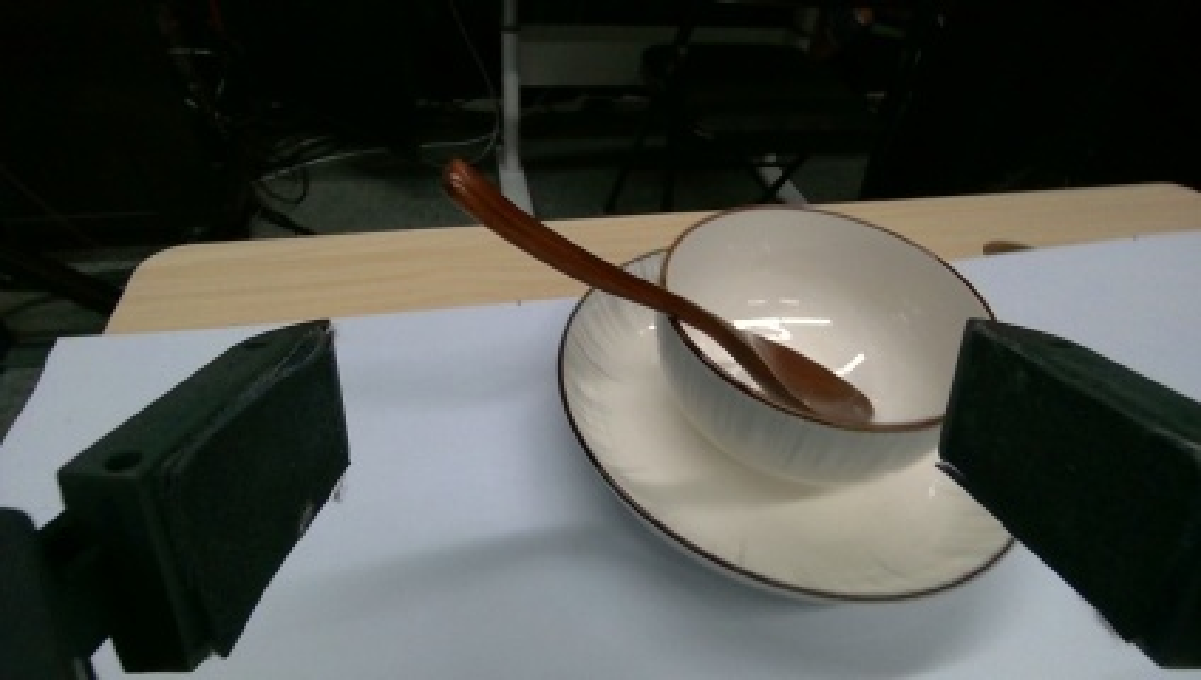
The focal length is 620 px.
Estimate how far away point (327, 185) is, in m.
1.591
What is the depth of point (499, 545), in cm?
21.2
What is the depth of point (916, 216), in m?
0.446
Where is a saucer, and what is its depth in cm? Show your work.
Pixel: (709, 511)
Opposite edges: (558, 378), (964, 579)
Apparent span = √((964 - 558)² + (579 - 378)²) = 453 px
Actual span ≈ 14.6 cm
Distance = focal length × actual span / apparent span = 620 × 14.6 / 453 = 20.0 cm
